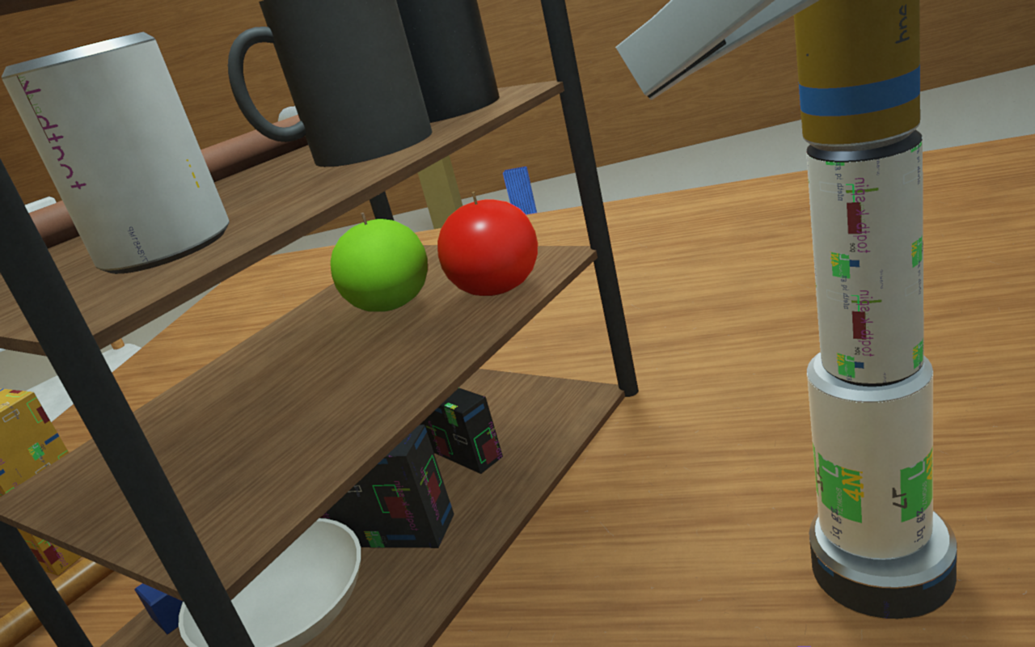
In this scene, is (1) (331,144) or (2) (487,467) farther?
(2) (487,467)

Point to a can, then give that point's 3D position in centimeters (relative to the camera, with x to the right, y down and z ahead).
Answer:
(120, 152), at (-19.5, -8.4, 38.6)

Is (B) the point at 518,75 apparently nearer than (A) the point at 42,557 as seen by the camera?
No

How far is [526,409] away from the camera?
77.5 cm

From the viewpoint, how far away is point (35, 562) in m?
0.559

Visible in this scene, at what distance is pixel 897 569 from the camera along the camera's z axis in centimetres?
46.7

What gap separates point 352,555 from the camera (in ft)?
1.968

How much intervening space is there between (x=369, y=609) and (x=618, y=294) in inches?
13.52

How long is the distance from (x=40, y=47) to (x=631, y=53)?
435.5 cm

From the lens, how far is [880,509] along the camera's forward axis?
1.493 feet

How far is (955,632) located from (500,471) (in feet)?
1.184

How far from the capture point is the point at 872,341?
0.412 m

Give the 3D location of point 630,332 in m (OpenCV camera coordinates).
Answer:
(0.127, 0.010, 0.884)

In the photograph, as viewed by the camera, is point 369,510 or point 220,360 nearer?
point 369,510

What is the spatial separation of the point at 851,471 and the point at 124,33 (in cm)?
416.3

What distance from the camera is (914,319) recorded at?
1.343 ft

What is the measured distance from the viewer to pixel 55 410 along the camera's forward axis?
169.3 cm

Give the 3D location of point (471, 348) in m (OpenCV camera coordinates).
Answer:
(-0.034, 0.019, 0.582)
